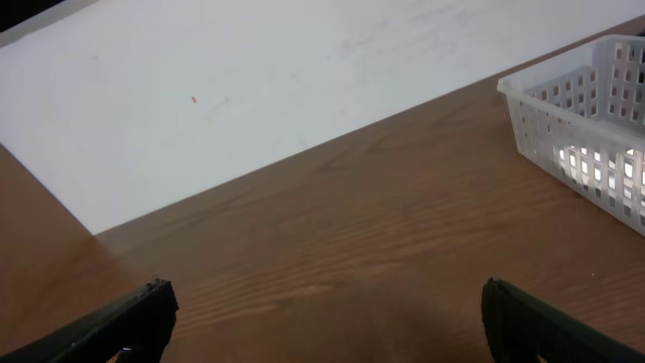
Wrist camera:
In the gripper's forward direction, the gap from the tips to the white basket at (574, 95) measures 11.4 in.
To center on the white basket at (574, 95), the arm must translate right.
